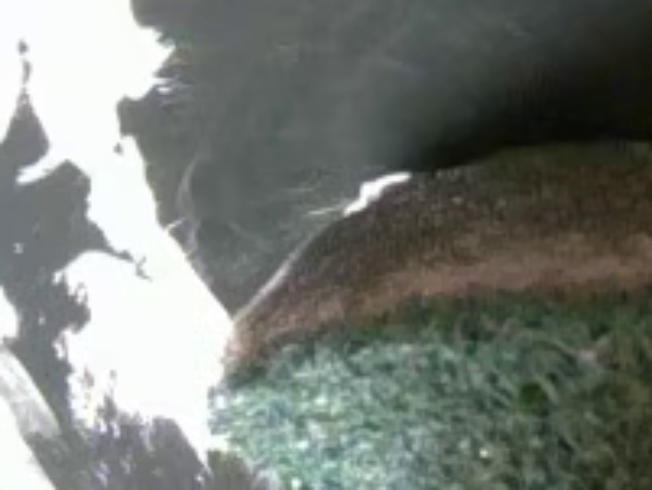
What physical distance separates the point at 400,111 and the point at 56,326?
4.5cm

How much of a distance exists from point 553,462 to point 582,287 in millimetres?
12

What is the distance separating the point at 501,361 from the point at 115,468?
67 mm

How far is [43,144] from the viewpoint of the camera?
0.101m

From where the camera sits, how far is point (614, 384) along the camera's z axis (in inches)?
2.44

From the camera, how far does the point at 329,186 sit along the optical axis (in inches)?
3.67

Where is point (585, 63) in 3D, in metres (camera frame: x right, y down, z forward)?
(0.019, -0.014, 0.077)

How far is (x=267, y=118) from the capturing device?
0.092 metres

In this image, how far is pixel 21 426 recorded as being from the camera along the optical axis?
0.399ft

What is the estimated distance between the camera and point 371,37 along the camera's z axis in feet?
0.275

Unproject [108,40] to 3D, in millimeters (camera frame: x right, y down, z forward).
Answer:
(-17, -17, 93)

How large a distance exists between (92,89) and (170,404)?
0.034m

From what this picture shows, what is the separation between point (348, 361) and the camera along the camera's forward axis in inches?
2.72

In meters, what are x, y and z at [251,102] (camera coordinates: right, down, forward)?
(-0.006, -0.012, 0.092)

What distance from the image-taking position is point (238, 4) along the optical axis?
8.7 cm

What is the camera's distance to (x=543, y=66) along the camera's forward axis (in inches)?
3.09

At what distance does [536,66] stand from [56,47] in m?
0.041

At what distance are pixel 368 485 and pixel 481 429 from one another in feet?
0.034
